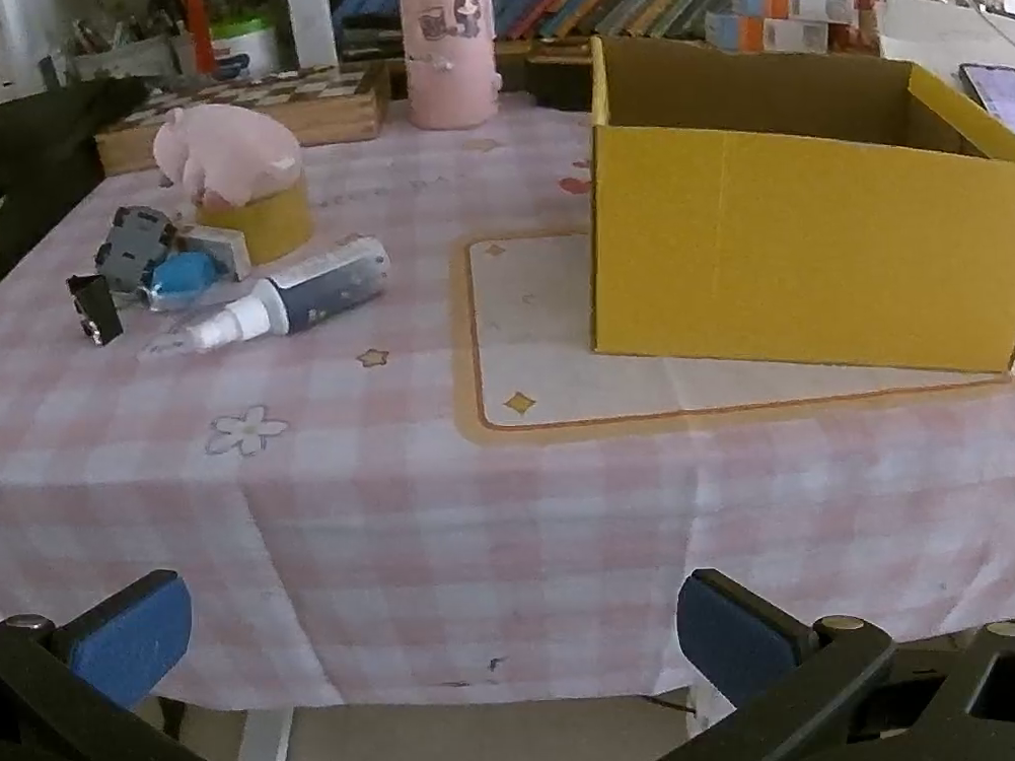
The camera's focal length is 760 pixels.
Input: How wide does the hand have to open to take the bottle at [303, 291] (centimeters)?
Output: 3.5 cm
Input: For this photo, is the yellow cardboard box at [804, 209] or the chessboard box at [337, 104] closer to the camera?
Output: the yellow cardboard box
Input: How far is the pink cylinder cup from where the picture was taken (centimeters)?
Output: 65.3 cm
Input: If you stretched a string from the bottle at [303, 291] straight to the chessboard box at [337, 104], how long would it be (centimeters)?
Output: 33.2 cm
